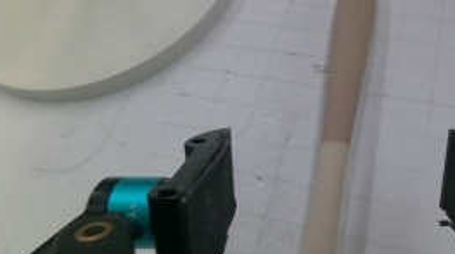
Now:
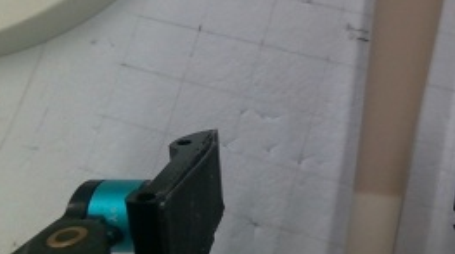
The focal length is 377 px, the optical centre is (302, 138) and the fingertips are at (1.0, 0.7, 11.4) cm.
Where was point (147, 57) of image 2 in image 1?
[195, 89]
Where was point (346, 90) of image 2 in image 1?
[316, 99]
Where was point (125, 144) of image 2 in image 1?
[180, 138]
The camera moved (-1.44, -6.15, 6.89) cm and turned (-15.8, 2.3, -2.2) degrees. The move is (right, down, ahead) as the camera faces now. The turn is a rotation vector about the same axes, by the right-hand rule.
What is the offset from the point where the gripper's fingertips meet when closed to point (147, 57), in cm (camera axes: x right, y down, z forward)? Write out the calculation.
In image 1: (195, 89)
Lens distortion: small
Without the rotation = (195, 89) rotated by (15.8, -2.3, 2.2) degrees = (173, -30)
Parallax in y = -30 − 57 = -87 px
Pixels from centre = -30 − 138 = -168 px
Depth = (focal length × move down − pixels from centre × move ahead) ÷ parallax = (377 × (-6.15) − (-168) × 6.89) ÷ (-87) = (-2318.55 − (-1157.52)) ÷ (-87) = -1161.03 ÷ (-87) = 13.3 cm
Right of the camera = (x − centre x) × depth ÷ focal length = (147 − 302) × 13.3 ÷ 377 = -5.5 cm
Down from the camera = (y − centre y) × depth ÷ focal length = (57 − 138) × 13.3 ÷ 377 = -2.9 cm
Offset = (right, down, depth) − fingertips = (-5.5, -2.9, 13.3) − (1.0, 0.7, 11.4) = (-6.5, -3.6, 1.9) cm
Between the fingers? no
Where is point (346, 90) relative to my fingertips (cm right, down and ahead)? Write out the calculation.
In image 1: (316, 99)
Lens distortion: small
Without the rotation = (316, 99) rotated by (15.8, -2.3, 2.2) degrees = (305, -12)
Parallax in y = -12 − 90 = -102 px
Pixels from centre = -12 − 138 = -150 px
Depth = (focal length × move down − pixels from centre × move ahead) ÷ parallax = (377 × (-6.15) − (-150) × 6.89) ÷ (-102) = (-2318.55 − (-1033.5)) ÷ (-102) = -1285.05 ÷ (-102) = 12.6 cm
Right of the camera = (x − centre x) × depth ÷ focal length = (346 − 302) × 12.6 ÷ 377 = 1.5 cm
Down from the camera = (y − centre y) × depth ÷ focal length = (90 − 138) × 12.6 ÷ 377 = -1.6 cm
Offset = (right, down, depth) − fingertips = (1.5, -1.6, 12.6) − (1.0, 0.7, 11.4) = (0.5, -2.3, 1.2) cm
Between the fingers? no
